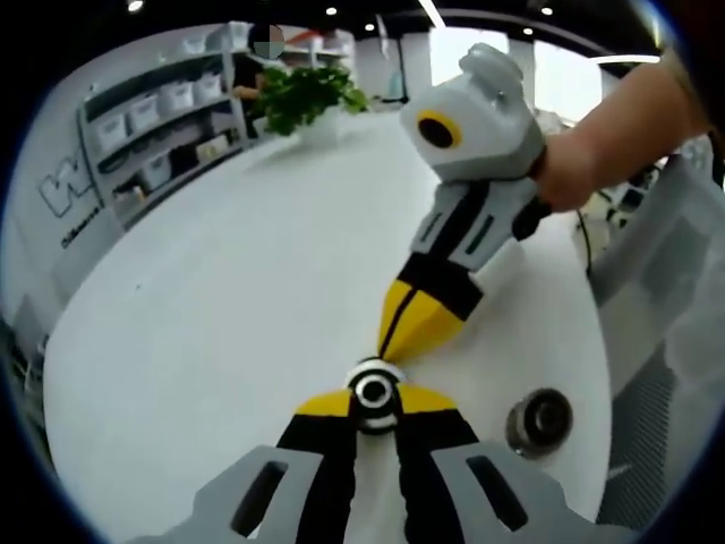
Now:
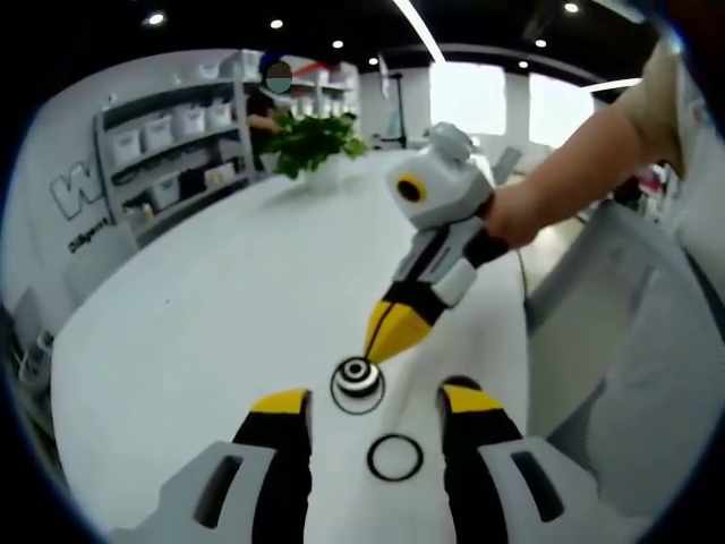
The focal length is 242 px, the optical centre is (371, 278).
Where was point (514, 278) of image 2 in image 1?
[565, 243]
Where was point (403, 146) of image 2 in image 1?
[406, 107]
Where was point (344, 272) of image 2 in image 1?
[351, 234]
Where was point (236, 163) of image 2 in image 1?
[229, 135]
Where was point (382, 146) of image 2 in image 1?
[383, 109]
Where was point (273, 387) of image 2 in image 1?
[255, 411]
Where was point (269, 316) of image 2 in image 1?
[249, 301]
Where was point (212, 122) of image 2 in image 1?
[201, 96]
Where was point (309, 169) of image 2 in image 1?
[305, 124]
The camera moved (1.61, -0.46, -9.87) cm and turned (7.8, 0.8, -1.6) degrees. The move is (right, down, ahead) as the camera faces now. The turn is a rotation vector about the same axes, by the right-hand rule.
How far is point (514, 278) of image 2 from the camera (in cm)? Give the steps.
Match in image 1: (565, 243)
Lens distortion: too large to triangulate
Estimated depth ≈ 33.8 cm
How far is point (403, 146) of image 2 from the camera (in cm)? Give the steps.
Match in image 1: (406, 107)
Lens distortion: too large to triangulate
Estimated depth ≈ 190.9 cm
